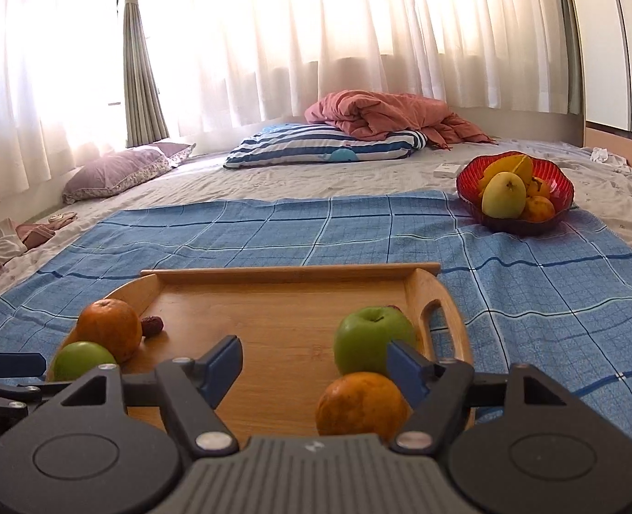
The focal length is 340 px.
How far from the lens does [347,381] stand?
184 millimetres

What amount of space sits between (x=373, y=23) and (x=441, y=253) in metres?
1.390

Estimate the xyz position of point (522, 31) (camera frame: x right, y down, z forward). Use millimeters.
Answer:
(991, -1084, 1157)

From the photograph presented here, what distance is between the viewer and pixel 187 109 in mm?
1600

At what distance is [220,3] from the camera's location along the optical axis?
4.304ft

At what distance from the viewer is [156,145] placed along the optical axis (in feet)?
4.901

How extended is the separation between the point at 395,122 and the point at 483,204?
2.162 ft

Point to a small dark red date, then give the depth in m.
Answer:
(152, 324), 0.308 m

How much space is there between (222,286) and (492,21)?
1.676 metres

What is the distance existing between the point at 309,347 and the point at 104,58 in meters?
1.896

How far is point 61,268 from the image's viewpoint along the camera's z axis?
19.46 inches

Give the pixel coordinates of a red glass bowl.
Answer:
(555, 182)

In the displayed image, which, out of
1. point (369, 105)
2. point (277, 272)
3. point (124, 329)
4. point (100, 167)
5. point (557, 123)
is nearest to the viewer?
point (124, 329)

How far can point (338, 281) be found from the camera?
0.375 meters

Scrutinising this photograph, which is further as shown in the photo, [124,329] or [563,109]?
[563,109]

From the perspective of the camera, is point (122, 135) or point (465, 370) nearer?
point (465, 370)

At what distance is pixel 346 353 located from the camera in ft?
0.717

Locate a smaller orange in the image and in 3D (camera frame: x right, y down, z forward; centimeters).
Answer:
[360,408], at (2.4, 7.9, 16.7)

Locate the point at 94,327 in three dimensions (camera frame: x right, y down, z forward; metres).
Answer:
(-0.189, 0.060, 0.246)

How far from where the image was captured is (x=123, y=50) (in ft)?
4.230
